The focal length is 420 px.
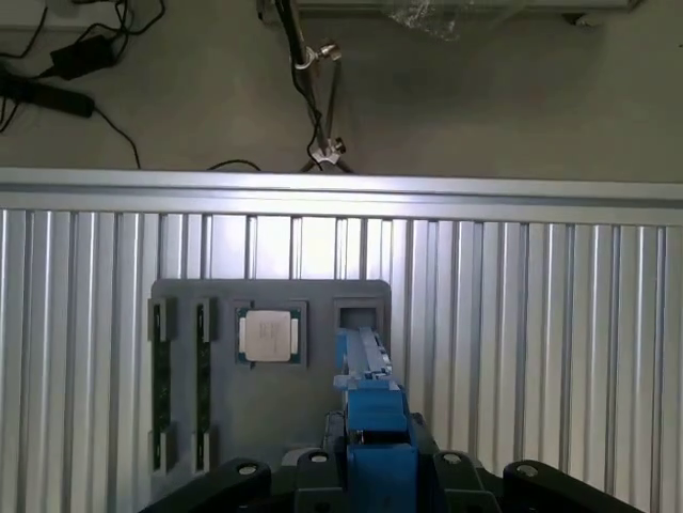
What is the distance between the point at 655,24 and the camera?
1.25m

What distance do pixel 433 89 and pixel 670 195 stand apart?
975mm

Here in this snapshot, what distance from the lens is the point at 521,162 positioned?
1225 mm

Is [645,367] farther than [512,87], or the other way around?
[512,87]

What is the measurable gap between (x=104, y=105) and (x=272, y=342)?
3.981 ft

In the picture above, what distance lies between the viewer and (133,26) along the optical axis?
123.7 cm

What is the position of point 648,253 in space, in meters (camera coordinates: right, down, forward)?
(0.270, -0.007, 0.364)

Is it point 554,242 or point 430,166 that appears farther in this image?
point 430,166

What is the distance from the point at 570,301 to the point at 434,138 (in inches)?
37.42

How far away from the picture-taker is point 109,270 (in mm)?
367

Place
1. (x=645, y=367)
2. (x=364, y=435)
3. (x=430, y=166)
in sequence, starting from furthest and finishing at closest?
(x=430, y=166)
(x=645, y=367)
(x=364, y=435)

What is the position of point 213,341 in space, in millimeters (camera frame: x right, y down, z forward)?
(-108, 68, 358)

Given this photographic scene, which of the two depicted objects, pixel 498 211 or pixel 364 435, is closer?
pixel 364 435

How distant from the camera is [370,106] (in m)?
1.23

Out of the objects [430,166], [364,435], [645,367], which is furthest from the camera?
[430,166]

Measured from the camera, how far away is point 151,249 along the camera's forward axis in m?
0.37

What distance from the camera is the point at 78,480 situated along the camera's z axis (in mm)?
366

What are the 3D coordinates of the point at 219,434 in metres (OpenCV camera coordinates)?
(-0.103, 0.147, 0.356)

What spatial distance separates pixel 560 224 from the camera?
365mm

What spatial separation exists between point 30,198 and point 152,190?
0.358ft

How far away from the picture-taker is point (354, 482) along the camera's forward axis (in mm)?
115

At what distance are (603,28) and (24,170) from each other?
4.966 feet

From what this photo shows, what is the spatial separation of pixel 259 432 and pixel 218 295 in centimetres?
12.2
